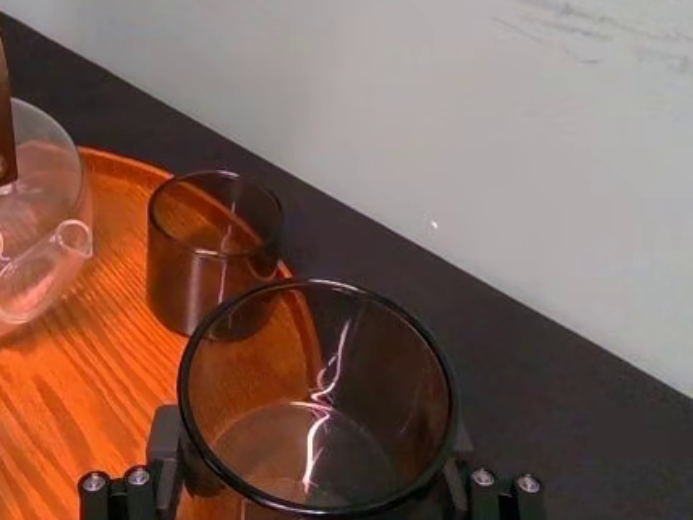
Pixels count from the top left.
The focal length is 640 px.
Give me the depth of the spot at pixel (329, 306). -> 7.4 in
How far is the tumbler at (316, 396) from where the picture was taken? -> 7.9 in
Please report the distance between the lens and the spot at pixel (55, 42). -> 21.9 in
